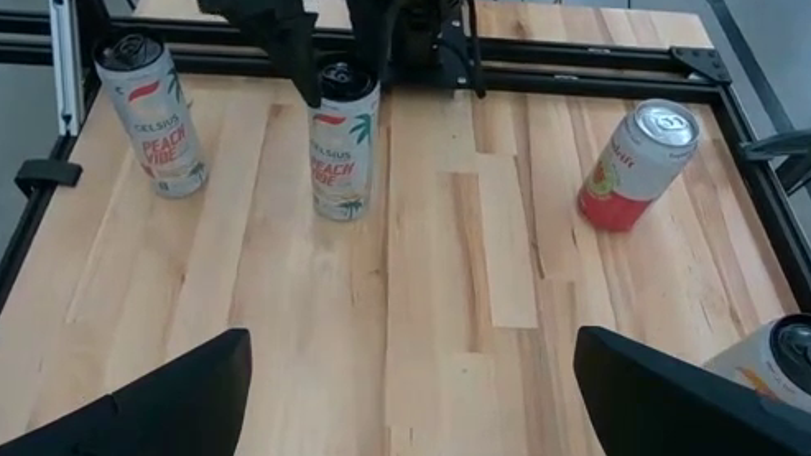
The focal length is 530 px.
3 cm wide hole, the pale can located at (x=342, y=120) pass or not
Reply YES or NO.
NO
